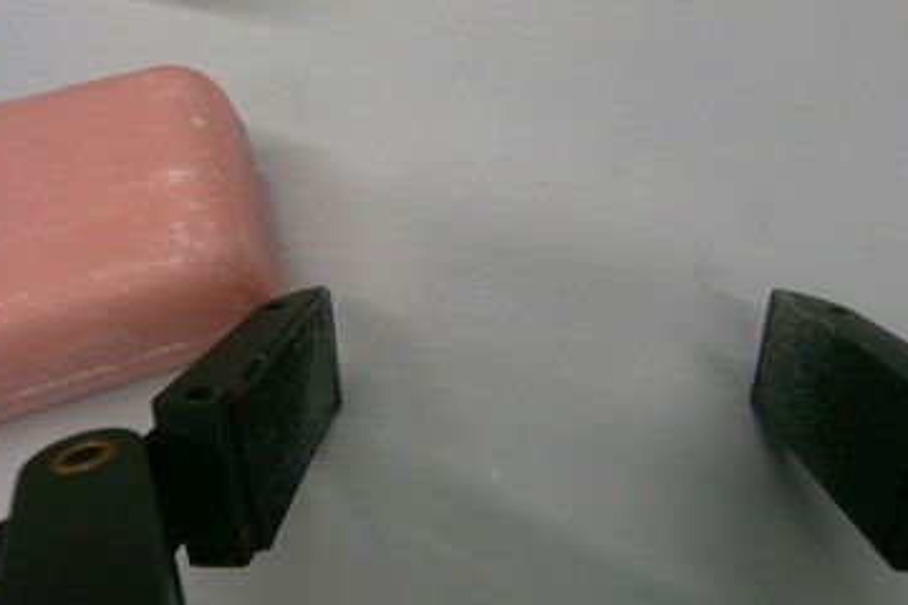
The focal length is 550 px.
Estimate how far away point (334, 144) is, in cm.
13.0
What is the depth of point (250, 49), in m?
0.146
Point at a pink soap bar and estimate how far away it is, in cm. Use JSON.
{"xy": [122, 258], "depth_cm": 8.2}
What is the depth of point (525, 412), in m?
0.101
